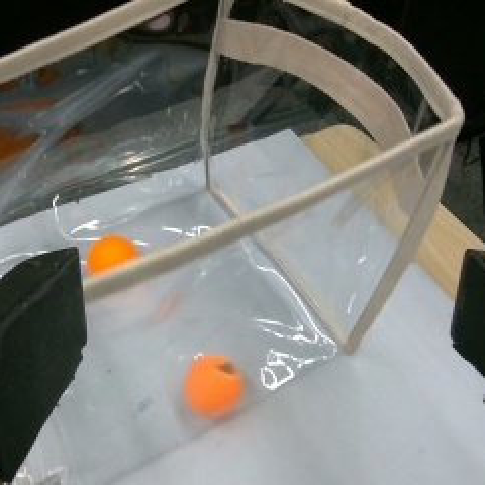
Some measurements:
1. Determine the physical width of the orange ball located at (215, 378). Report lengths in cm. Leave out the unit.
4.2
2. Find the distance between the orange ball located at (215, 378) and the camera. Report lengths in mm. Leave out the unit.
308
